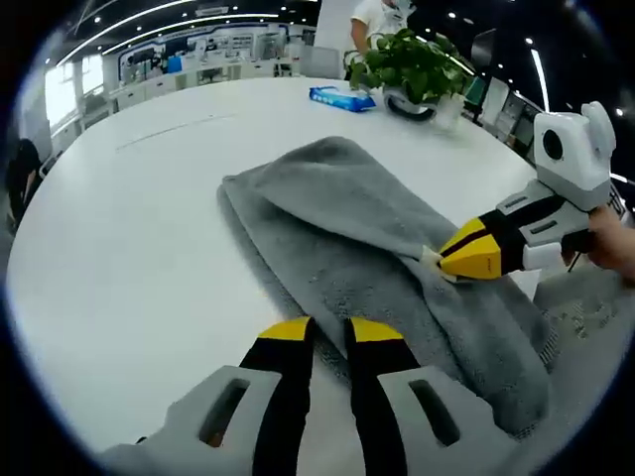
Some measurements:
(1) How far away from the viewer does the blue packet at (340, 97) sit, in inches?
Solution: about 18.4 in
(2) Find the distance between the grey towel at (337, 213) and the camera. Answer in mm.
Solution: about 166 mm
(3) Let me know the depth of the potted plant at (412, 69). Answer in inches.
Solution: about 15.6 in
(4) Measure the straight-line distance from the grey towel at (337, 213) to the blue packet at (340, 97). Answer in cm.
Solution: about 45.0 cm
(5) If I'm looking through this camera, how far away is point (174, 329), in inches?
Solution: about 4.1 in
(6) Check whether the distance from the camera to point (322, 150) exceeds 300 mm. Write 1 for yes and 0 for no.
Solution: 0
